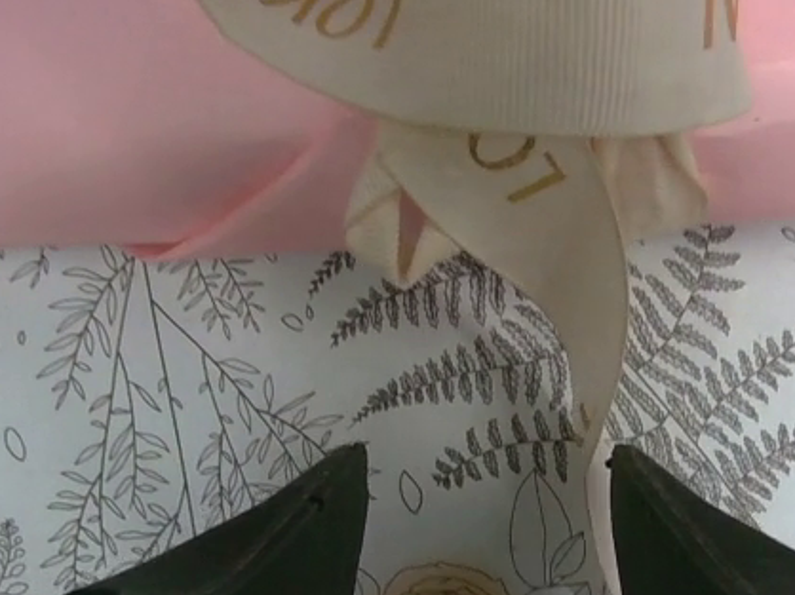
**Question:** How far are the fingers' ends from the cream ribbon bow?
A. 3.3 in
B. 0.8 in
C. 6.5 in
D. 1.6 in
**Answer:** A. 3.3 in

